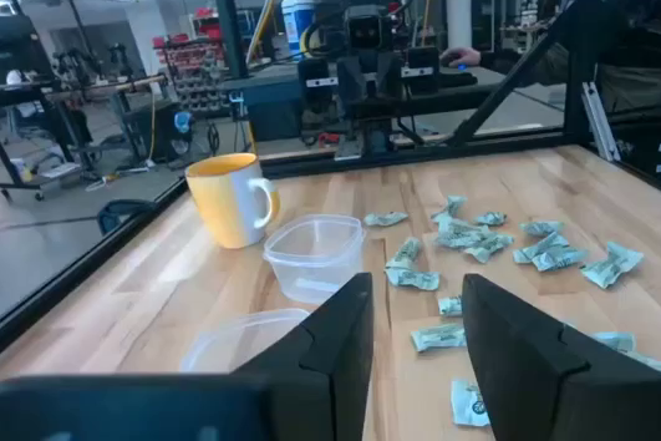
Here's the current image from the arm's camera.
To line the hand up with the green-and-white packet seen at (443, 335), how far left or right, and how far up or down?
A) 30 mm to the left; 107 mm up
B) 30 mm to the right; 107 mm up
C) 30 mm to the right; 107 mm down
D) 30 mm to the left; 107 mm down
C
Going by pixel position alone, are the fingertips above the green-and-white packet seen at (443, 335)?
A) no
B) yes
B
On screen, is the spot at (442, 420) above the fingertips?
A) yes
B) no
B
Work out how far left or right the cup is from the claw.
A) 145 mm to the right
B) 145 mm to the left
B
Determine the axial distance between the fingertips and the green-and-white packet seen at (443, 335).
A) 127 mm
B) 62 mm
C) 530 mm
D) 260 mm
A
